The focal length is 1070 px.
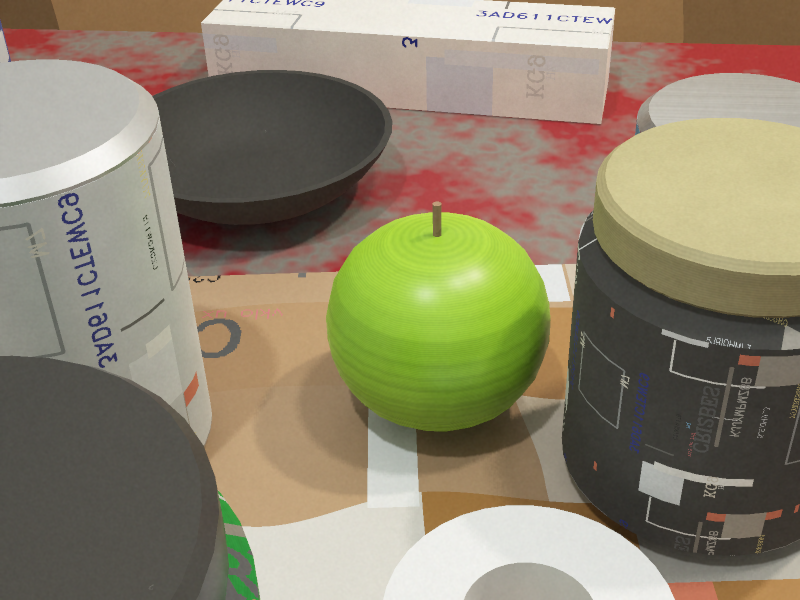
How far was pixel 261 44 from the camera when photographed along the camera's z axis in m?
0.500

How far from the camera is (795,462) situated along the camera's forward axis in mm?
260

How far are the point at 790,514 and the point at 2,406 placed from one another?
7.78 inches

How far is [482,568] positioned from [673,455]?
5.4cm

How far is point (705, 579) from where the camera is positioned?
279mm

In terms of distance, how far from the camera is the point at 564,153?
1.527 ft

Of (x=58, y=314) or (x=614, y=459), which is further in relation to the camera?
(x=614, y=459)

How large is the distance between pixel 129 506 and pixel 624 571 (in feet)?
0.495

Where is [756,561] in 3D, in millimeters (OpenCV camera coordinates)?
(94, 69, 283)

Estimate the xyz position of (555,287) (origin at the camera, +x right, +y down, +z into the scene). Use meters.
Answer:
(0.056, -0.004, 0.385)

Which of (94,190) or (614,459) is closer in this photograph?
(94,190)

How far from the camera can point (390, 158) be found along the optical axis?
0.466 metres

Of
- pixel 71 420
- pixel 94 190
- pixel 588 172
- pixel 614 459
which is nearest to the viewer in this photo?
pixel 71 420

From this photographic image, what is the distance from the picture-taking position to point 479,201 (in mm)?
435

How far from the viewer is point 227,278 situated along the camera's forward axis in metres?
0.396

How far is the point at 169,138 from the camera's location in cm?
45.8

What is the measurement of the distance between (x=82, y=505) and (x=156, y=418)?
0.060 ft
